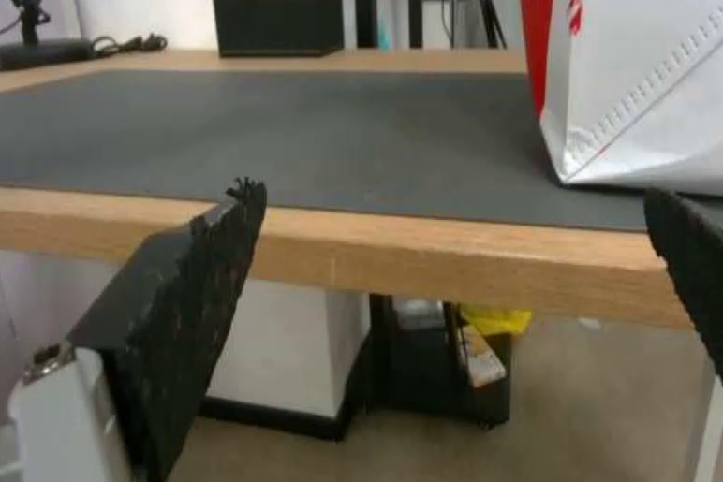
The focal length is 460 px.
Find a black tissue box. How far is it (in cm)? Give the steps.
Location: (286, 18)
Opposite edges: (215, 23), (342, 17)
Span in the image = sqrt((342 - 215)**2 + (23 - 17)**2) = 127 px
Physical span ~ 22.1 cm
Depth = focal length * physical span / span in the image = 460 * 22.1 / 127 = 80.0 cm
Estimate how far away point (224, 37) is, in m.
0.804
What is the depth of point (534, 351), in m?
1.429
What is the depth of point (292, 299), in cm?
113.7
